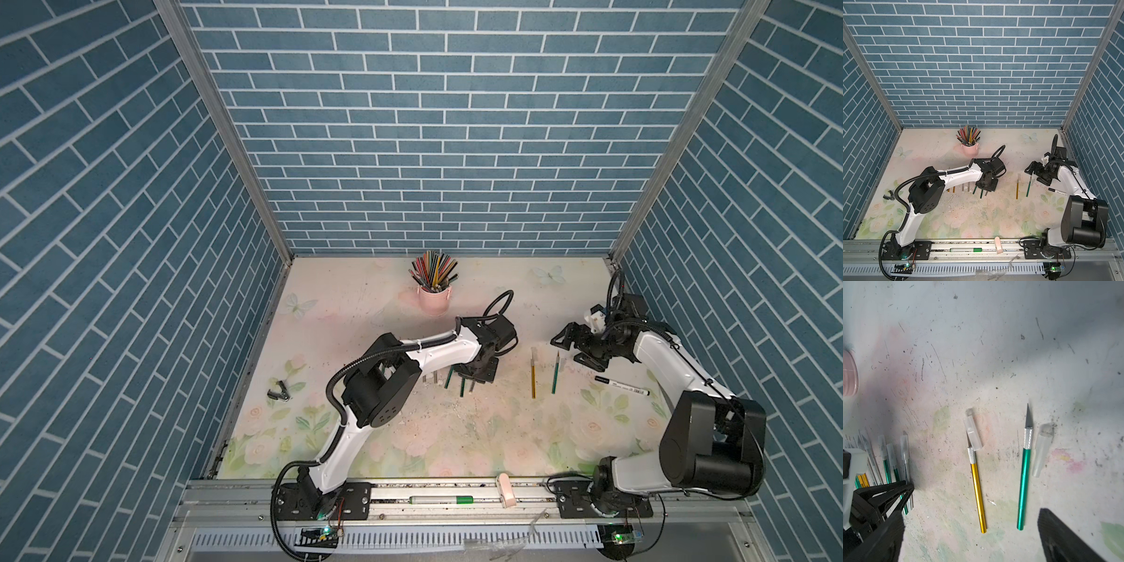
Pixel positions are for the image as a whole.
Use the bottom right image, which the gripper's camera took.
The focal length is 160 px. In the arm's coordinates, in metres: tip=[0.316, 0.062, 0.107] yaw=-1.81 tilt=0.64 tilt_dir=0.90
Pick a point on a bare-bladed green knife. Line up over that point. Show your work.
Bare-bladed green knife: at (1024, 475)
Where the gripper would land: (1018, 459)
Gap right in the picture ≈ 0.010 m
Gap up in the picture ≈ -0.014 m
Picture right, in the arm's axes = (cos(yaw), sin(yaw)) = (cos(-1.81), sin(-1.81)) = (-0.237, -0.972)
Picture up, in the arm's axes = (-sin(yaw), cos(yaw)) = (0.972, -0.237)
Move = gap right * picture right + gap up * picture up = 0.010 * (-0.237, -0.972) + (-0.014) * (0.972, -0.237) = (-0.016, -0.006) m
Target = tip + move = (0.316, 0.062) + (-0.016, -0.006) = (0.300, 0.056) m
Distance to move = sqrt((-0.016)^2 + (-0.006)^2) = 0.017 m
Lined up to begin with (within 0.02 m)? 0.017 < 0.02, so yes
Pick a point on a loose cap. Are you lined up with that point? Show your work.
Loose cap: at (1041, 451)
Where the gripper would land: (1018, 459)
Gap right in the picture ≈ 0.025 m
Gap up in the picture ≈ 0.017 m
Picture right, in the arm's axes = (cos(yaw), sin(yaw)) = (cos(-1.81), sin(-1.81)) = (-0.237, -0.972)
Picture up, in the arm's axes = (-sin(yaw), cos(yaw)) = (0.972, -0.237)
Move = gap right * picture right + gap up * picture up = 0.025 * (-0.237, -0.972) + 0.017 * (0.972, -0.237) = (0.011, -0.028) m
Target = tip + move = (0.316, 0.062) + (0.011, -0.028) = (0.327, 0.034) m
Distance to move = sqrt(0.011^2 + (-0.028)^2) = 0.030 m
Lined up (within 0.02 m)? 0.030 >= 0.02, so no
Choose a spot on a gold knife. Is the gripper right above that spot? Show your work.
Gold knife: at (977, 487)
Where the gripper would land: (1018, 459)
Gap right in the picture ≈ -0.049 m
Gap up in the picture ≈ -0.048 m
Picture right, in the arm's axes = (cos(yaw), sin(yaw)) = (cos(-1.81), sin(-1.81)) = (-0.237, -0.972)
Picture up, in the arm's axes = (-sin(yaw), cos(yaw)) = (0.972, -0.237)
Move = gap right * picture right + gap up * picture up = -0.049 * (-0.237, -0.972) + (-0.048) * (0.972, -0.237) = (-0.035, 0.059) m
Target = tip + move = (0.316, 0.062) + (-0.035, 0.059) = (0.281, 0.121) m
Distance to move = sqrt((-0.035)^2 + 0.059^2) = 0.069 m
Lined up (within 0.02 m)? 0.069 >= 0.02, so no
